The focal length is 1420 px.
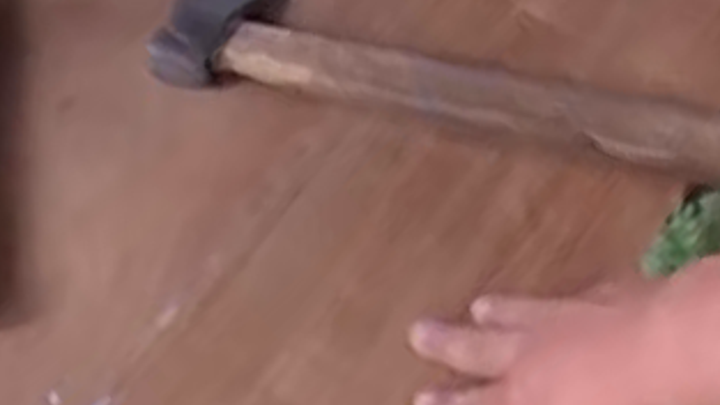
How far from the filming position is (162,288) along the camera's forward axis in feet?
2.13

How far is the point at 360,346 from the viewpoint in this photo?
63.8 centimetres

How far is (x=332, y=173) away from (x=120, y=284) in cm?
11.2

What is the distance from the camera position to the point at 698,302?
0.46 metres

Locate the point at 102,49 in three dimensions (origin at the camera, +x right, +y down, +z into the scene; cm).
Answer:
(-12.7, -7.5, 70.9)

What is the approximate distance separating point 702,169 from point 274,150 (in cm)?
20.3

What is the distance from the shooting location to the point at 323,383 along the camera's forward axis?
630 millimetres

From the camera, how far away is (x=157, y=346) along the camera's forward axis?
0.64 metres

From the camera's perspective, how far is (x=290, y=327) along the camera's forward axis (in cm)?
64.3

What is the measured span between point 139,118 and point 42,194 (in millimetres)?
59

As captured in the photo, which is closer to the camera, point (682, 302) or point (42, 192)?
point (682, 302)

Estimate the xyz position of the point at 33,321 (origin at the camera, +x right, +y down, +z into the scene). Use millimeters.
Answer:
(-146, 53, 645)

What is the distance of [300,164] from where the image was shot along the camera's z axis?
684 millimetres

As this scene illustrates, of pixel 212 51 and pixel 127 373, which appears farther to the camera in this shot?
pixel 212 51

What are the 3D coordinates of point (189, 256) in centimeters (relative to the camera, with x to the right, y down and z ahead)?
(-7.8, 2.5, 65.9)

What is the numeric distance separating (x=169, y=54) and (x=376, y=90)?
103 mm

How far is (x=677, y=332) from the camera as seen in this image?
18.22 inches

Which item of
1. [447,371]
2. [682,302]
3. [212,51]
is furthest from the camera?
[212,51]

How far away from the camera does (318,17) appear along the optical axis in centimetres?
74.1

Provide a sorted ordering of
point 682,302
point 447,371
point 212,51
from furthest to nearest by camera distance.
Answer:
point 212,51 > point 447,371 > point 682,302

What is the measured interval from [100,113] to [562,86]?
22.2 centimetres

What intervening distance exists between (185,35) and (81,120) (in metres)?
0.07
